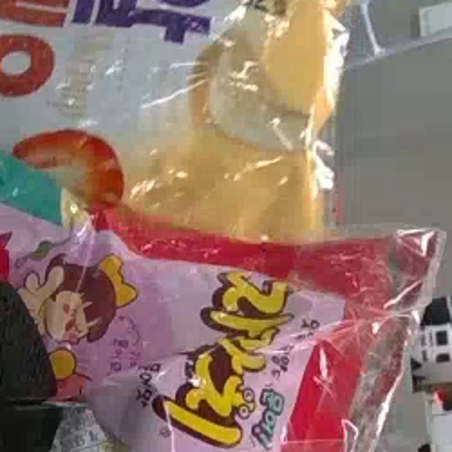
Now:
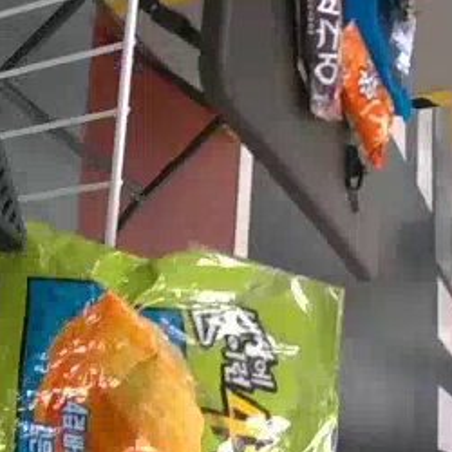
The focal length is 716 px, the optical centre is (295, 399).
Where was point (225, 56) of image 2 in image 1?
hidden
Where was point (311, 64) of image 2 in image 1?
hidden
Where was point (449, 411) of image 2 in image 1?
out of view
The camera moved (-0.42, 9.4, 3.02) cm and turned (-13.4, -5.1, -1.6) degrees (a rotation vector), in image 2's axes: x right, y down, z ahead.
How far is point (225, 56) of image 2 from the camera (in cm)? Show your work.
Match in image 1: hidden, so can't triangulate
Depth ≈ 90.7 cm
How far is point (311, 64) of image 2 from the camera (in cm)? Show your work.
Match in image 1: hidden, so can't triangulate
Depth ≈ 113.5 cm
